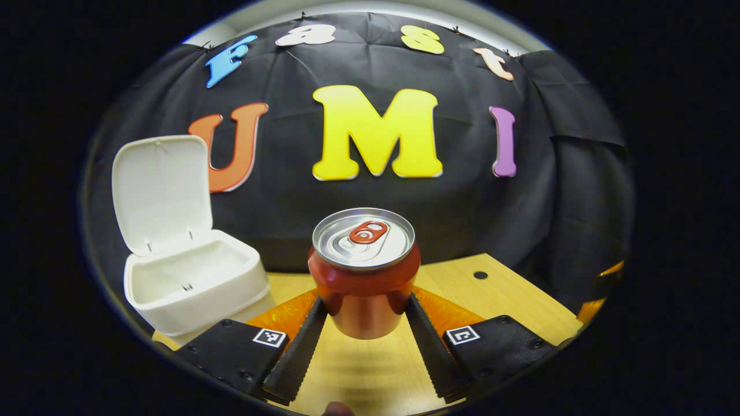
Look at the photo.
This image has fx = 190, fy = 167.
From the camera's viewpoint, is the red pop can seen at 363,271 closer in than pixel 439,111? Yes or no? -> Yes
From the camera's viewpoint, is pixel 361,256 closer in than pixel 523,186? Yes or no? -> Yes
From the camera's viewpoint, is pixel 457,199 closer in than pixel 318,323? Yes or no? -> No
